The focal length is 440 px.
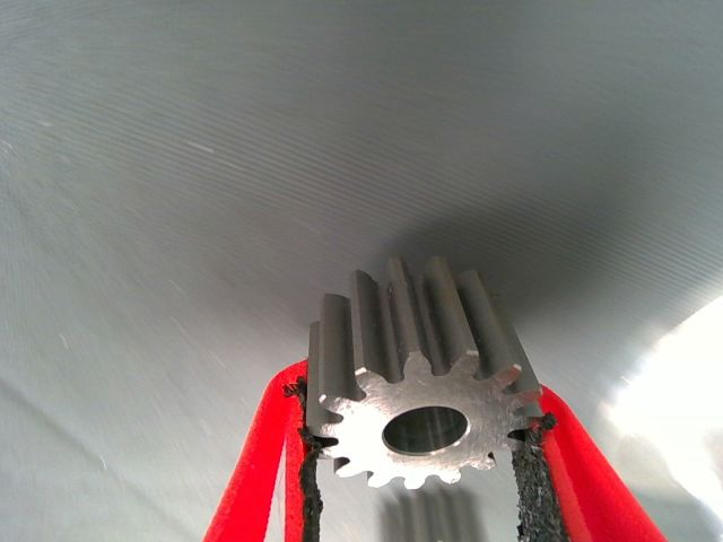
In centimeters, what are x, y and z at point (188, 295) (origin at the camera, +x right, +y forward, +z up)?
(-4.1, 9.8, -0.4)

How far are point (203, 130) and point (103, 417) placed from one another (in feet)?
0.324

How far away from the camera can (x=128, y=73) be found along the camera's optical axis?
6.8cm

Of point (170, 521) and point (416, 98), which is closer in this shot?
point (416, 98)

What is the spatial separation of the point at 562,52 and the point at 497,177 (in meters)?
0.023

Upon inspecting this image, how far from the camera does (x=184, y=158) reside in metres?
0.077

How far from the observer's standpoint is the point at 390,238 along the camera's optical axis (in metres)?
0.092

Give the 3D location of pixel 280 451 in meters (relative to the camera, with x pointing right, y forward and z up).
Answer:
(-0.014, 0.071, -0.028)

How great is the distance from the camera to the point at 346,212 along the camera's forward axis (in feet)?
0.285

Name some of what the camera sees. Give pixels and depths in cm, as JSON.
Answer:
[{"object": "gear", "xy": [414, 388], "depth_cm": 7.0}]

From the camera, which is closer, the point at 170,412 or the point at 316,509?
the point at 316,509

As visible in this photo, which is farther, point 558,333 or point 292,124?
point 558,333

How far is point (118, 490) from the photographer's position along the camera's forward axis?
0.517ft

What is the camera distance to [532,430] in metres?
0.077

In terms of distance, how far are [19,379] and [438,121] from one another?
0.124 meters

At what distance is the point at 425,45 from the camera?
68mm

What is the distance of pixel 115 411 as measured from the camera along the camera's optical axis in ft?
0.414

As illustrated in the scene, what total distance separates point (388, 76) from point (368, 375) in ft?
0.156
